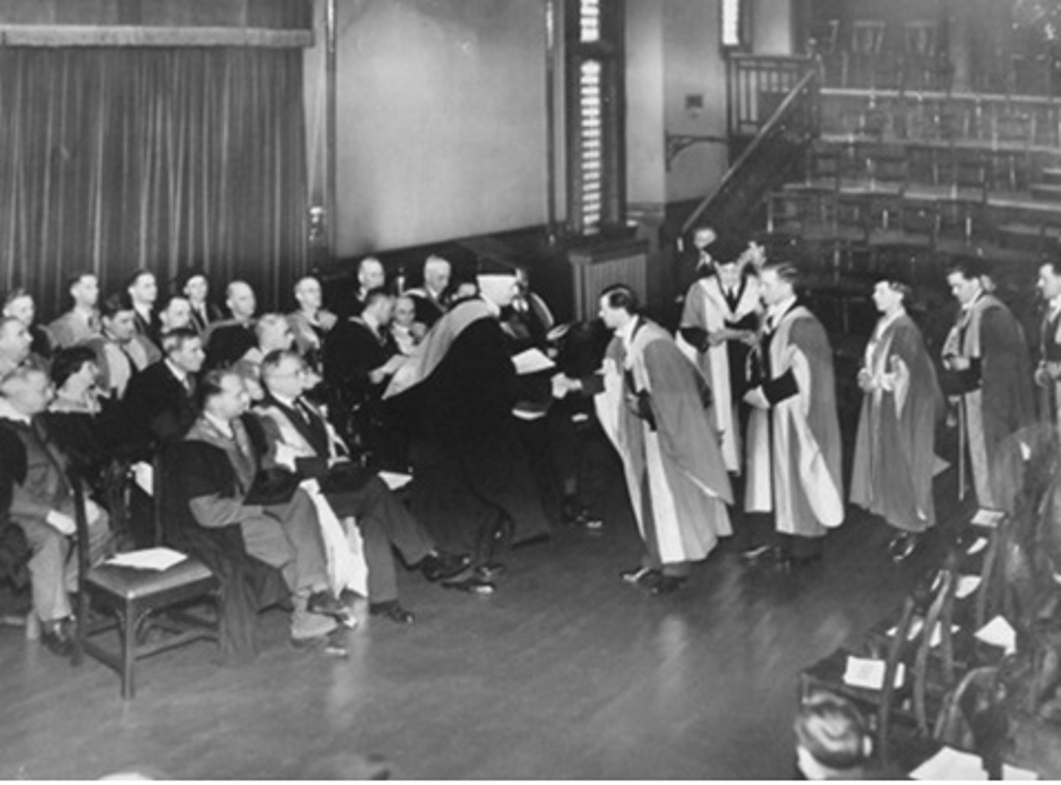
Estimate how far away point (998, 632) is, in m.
5.031
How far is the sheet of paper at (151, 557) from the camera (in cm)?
594.5
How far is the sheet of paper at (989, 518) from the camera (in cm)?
633.2
